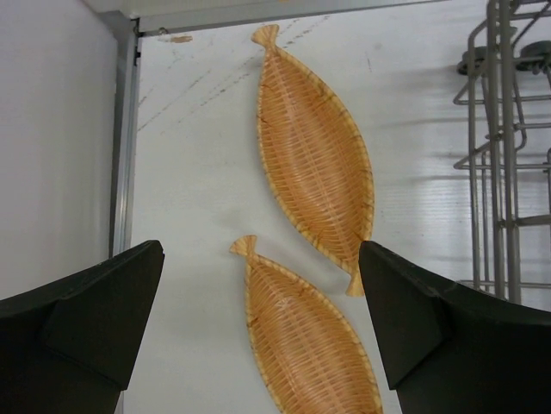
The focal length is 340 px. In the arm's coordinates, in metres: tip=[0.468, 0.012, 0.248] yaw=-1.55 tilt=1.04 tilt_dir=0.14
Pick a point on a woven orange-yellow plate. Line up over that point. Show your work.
Woven orange-yellow plate: at (312, 361)
Spot straight below the gripper: (314, 255)
Offset right in the picture ≈ -0.002 m
Offset up in the picture ≈ -0.112 m
Picture right, in the arm's axes = (cos(yaw), sin(yaw)) = (cos(-1.55), sin(-1.55)) = (0.021, -1.000)
Picture up, in the arm's axes = (-sin(yaw), cos(yaw)) = (1.000, 0.021)
Move = offset right × picture right + offset up × picture up = -0.002 × (0.021, -1.000) + (-0.112) × (1.000, 0.021) = (-0.112, 0.000) m
New position = tip + move = (0.468, 0.012) + (-0.112, 0.000) = (0.356, 0.012) m
Length of the move = √((-0.112)² + 0.000²) = 0.112 m
Lined up before moving (within 0.02 m)? 0.112 ≥ 0.02, so no
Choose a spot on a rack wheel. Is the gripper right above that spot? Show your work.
Rack wheel: at (460, 68)
Spot straight below the gripper: (314, 255)
Offset right in the picture ≈ 0.157 m
Offset up in the picture ≈ 0.189 m
Picture right, in the arm's axes = (cos(yaw), sin(yaw)) = (cos(-1.55), sin(-1.55)) = (0.021, -1.000)
Picture up, in the arm's axes = (-sin(yaw), cos(yaw)) = (1.000, 0.021)
Move = offset right × picture right + offset up × picture up = 0.157 × (0.021, -1.000) + 0.189 × (1.000, 0.021) = (0.192, -0.153) m
New position = tip + move = (0.468, 0.012) + (0.192, -0.153) = (0.660, -0.141) m
Length of the move = √(0.192² + (-0.153)²) = 0.246 m
Lined up (within 0.02 m)? 0.246 ≥ 0.02, so no
